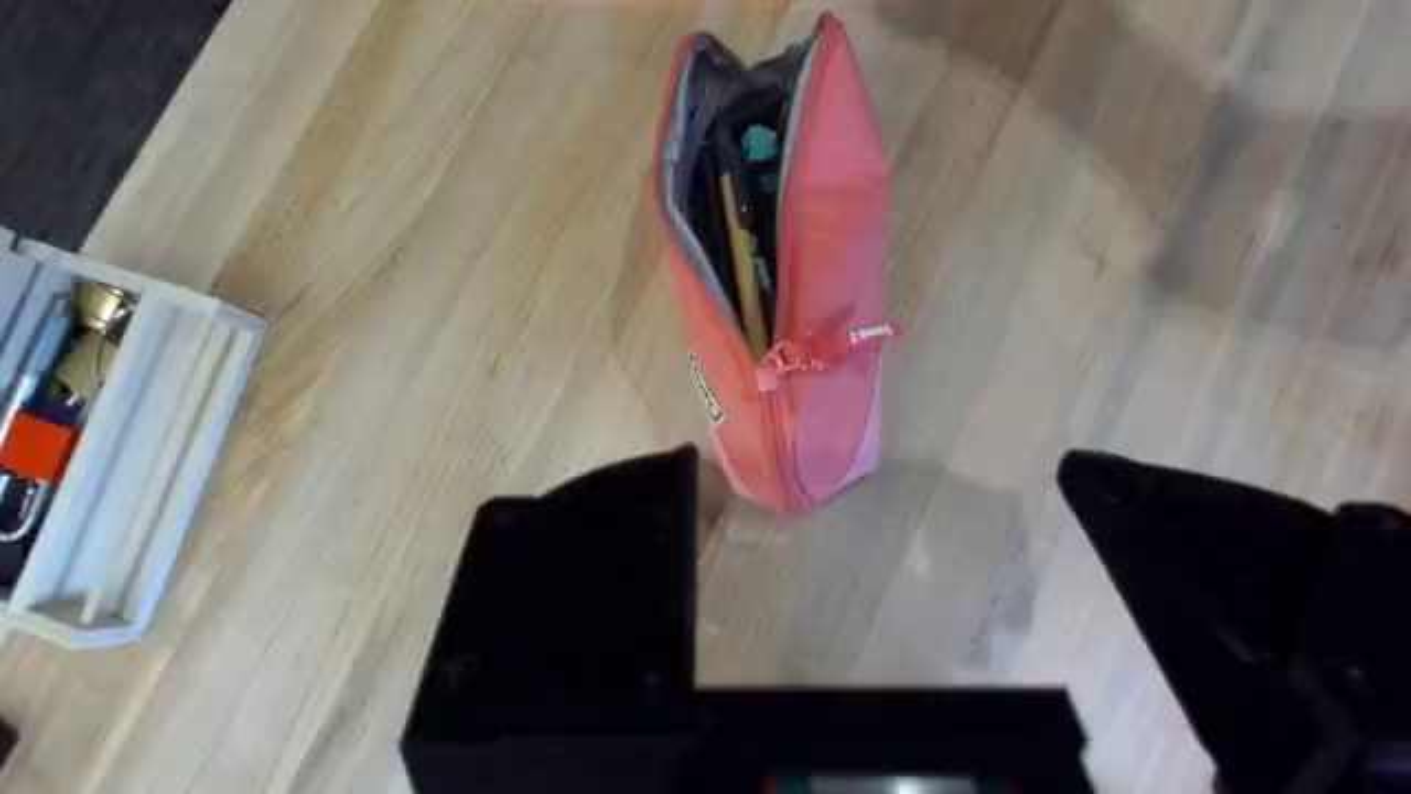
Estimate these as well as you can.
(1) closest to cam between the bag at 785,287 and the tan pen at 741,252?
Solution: The bag.
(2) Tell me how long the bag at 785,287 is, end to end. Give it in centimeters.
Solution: 21.9 cm.
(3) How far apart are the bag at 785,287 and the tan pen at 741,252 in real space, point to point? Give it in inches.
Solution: 2.5 in.
